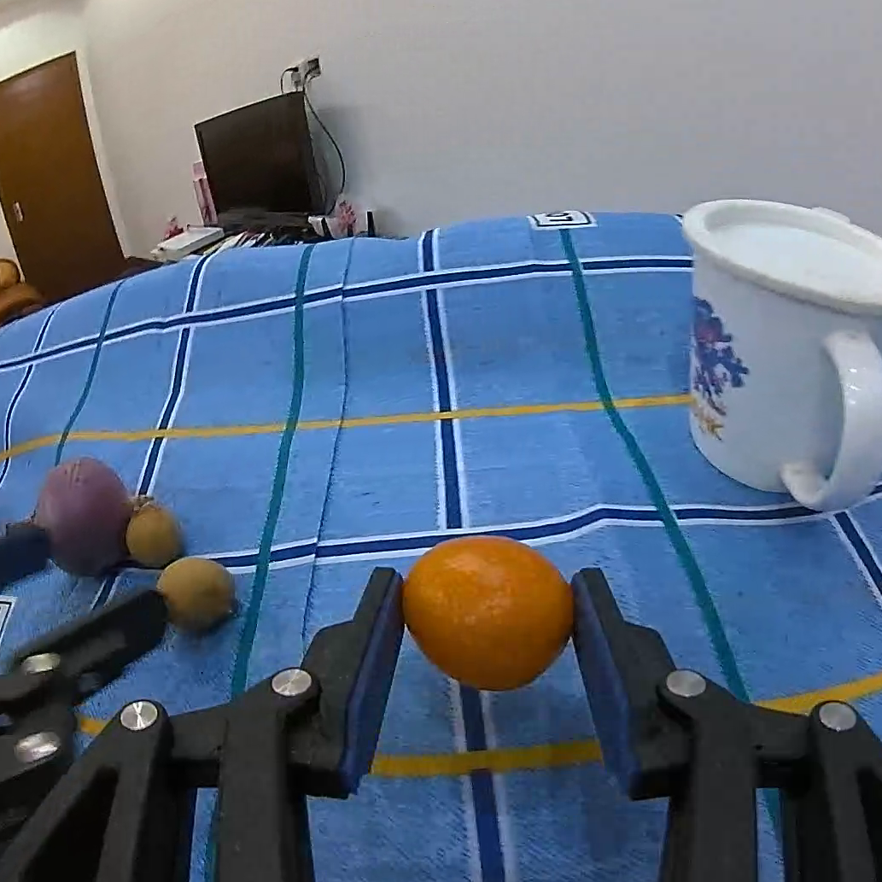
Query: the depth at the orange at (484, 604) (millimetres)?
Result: 105 mm
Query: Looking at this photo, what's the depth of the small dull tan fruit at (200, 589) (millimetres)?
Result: 153 mm
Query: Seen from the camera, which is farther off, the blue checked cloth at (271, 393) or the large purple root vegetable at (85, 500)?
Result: The blue checked cloth
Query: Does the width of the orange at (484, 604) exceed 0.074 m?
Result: No
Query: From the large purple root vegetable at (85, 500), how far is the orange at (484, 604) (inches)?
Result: 6.7 in
